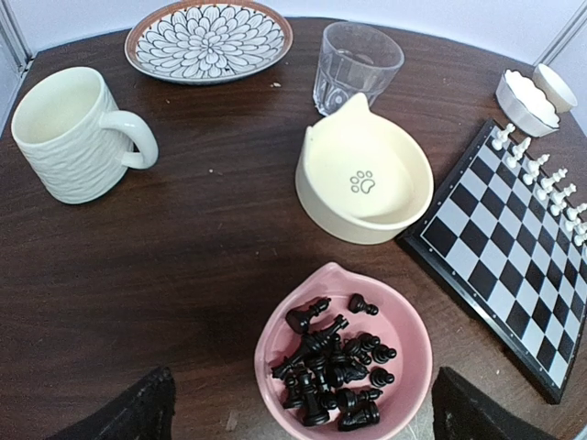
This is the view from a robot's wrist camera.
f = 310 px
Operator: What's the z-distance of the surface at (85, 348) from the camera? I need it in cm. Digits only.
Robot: 19.4
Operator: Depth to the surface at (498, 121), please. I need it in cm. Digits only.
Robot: 40.9
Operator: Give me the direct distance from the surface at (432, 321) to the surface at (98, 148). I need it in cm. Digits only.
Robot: 32.4
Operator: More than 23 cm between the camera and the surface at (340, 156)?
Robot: yes
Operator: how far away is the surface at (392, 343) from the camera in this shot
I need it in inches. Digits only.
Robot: 9.2
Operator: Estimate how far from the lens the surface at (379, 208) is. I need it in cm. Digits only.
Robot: 28.1
